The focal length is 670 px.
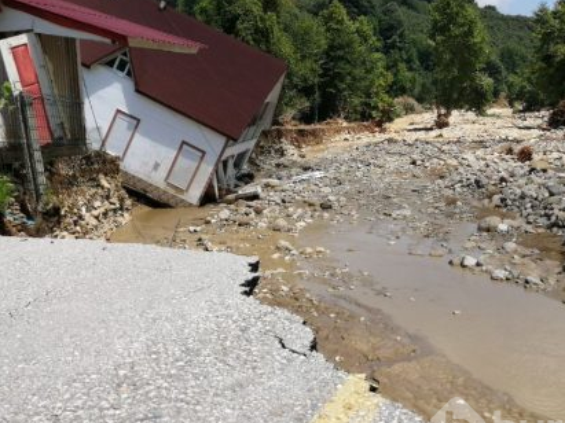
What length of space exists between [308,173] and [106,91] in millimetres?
8717

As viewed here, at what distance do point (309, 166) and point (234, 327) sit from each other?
67.7 ft

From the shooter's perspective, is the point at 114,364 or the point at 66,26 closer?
the point at 114,364

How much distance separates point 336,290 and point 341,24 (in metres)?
34.4

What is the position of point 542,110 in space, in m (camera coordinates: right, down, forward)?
(23.39, -9.11, 58.99)

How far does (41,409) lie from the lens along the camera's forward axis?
4.09 m

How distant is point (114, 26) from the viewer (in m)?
12.2

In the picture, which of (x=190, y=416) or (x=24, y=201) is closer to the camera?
(x=190, y=416)

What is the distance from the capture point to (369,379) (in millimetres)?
6639

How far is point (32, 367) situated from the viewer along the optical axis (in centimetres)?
465

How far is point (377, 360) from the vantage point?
736 centimetres

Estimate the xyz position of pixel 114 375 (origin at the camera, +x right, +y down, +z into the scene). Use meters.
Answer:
(-1.12, 1.11, 4.58)

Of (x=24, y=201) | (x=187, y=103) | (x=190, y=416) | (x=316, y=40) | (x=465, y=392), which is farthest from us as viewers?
(x=316, y=40)

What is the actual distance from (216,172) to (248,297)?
11.5m

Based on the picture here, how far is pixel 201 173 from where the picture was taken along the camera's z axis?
1693cm

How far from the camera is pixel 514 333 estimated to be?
8569mm

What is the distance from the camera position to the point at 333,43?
4118cm

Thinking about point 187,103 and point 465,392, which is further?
point 187,103

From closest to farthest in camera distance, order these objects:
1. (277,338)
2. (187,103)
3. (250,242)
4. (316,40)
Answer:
1. (277,338)
2. (250,242)
3. (187,103)
4. (316,40)

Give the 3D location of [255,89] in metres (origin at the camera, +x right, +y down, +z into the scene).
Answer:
(-0.81, -3.63, 20.11)

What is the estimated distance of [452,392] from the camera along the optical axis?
260 inches

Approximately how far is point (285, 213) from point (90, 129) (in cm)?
495

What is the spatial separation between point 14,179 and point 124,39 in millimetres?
2888
